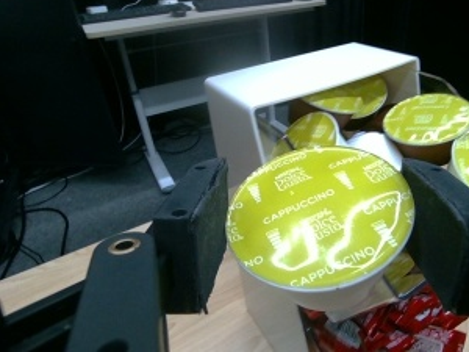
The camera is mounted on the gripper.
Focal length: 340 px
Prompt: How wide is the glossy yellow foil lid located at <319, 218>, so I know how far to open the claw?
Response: 4.9 centimetres

